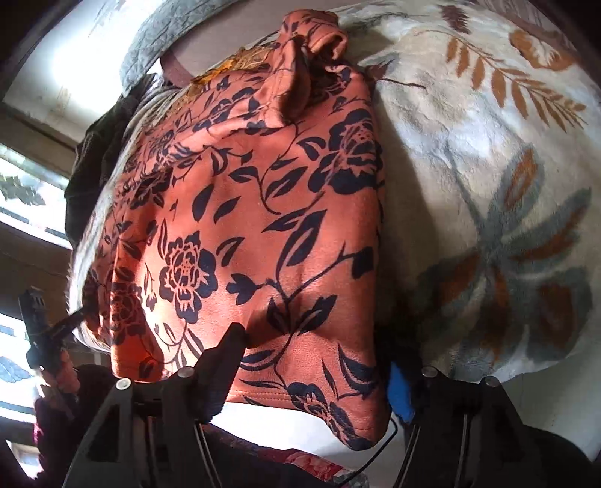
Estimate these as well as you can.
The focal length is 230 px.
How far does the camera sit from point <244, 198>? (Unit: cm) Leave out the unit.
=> 15.1
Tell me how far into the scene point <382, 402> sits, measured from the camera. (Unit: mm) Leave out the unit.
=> 85
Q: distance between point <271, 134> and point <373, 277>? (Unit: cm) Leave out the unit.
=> 13.5
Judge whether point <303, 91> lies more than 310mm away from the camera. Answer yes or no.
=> No.
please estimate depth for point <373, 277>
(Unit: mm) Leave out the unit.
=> 98
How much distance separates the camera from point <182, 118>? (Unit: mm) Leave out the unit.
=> 241
